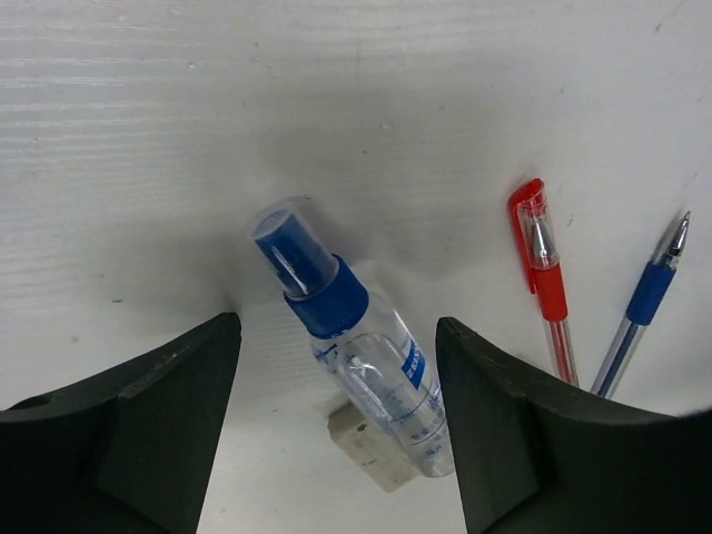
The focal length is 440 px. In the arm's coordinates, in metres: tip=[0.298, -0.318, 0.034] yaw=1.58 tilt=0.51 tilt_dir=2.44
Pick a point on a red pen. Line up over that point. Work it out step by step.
Red pen: pixel (527, 214)
Where the gripper would land: (335, 323)
Offset right in the image ≈ 0.072 m
Offset up in the image ≈ 0.031 m
Image right, in the arm's axes = (cos(yaw), sin(yaw)) = (cos(1.58), sin(1.58)) = (-0.009, 1.000)
Image up, in the arm's axes = (-sin(yaw), cos(yaw)) = (-1.000, -0.009)
Move = offset right * image right + offset up * image up = 0.072 * (-0.009, 1.000) + 0.031 * (-1.000, -0.009) = (-0.032, 0.072) m
Target = tip + move = (0.298, -0.318) + (-0.032, 0.072) = (0.266, -0.246) m
Length of the move = sqrt((-0.032)^2 + 0.072^2) = 0.079 m
Already lined up (within 0.02 m)? 0.079 >= 0.02, so no
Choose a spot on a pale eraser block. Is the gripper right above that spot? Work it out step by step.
Pale eraser block: pixel (357, 436)
Where the gripper would land: (335, 323)
Offset right in the image ≈ 0.008 m
Offset up in the image ≈ -0.060 m
Image right, in the arm's axes = (cos(yaw), sin(yaw)) = (cos(1.58), sin(1.58)) = (-0.009, 1.000)
Image up, in the arm's axes = (-sin(yaw), cos(yaw)) = (-1.000, -0.009)
Move = offset right * image right + offset up * image up = 0.008 * (-0.009, 1.000) + (-0.060) * (-1.000, -0.009) = (0.060, 0.009) m
Target = tip + move = (0.298, -0.318) + (0.060, 0.009) = (0.358, -0.309) m
Length of the move = sqrt(0.060^2 + 0.009^2) = 0.061 m
Lined up (within 0.02 m)? 0.061 >= 0.02, so no
